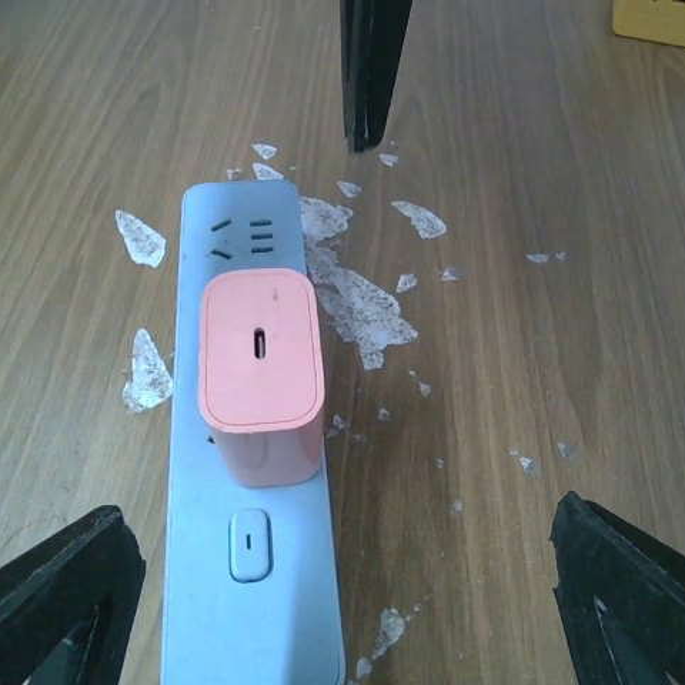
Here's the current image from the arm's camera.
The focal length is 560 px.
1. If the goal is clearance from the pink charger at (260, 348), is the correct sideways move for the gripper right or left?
Right.
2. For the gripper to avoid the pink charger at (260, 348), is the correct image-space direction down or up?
Down.
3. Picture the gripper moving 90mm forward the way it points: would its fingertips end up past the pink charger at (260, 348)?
Yes.
